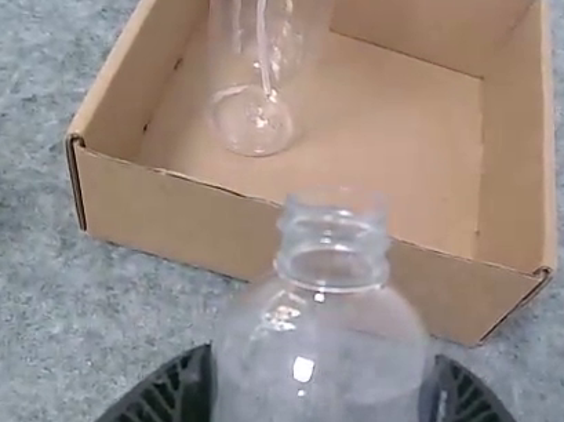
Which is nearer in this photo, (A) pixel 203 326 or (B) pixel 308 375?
(B) pixel 308 375

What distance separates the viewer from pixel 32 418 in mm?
192

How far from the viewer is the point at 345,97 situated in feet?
0.98

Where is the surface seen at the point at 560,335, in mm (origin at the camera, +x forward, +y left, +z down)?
(241, -111, 50)

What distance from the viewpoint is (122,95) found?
220mm

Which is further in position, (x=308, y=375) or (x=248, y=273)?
(x=248, y=273)

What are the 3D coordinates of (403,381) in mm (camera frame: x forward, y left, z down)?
(120, -24, 34)

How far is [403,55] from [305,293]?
0.744 ft

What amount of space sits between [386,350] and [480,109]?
219mm

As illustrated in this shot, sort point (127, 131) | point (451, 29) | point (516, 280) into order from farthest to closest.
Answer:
point (451, 29), point (127, 131), point (516, 280)

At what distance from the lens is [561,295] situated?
0.831 feet

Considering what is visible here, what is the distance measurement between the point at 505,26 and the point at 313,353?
0.761 ft

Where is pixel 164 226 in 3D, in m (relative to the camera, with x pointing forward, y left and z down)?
(0.210, 0.039, 0.005)

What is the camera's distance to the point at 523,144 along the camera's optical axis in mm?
244

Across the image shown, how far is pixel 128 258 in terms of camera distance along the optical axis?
0.755ft

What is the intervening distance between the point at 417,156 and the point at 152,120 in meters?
0.12

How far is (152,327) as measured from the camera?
21.6 centimetres

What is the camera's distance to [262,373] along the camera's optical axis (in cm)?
12.0

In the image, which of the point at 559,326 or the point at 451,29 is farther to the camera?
the point at 451,29

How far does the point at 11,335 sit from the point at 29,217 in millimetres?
47

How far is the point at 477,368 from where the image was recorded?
22.7 cm

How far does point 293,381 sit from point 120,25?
0.23m

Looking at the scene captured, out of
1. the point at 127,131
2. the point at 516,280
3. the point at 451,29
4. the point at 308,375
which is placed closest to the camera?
the point at 308,375
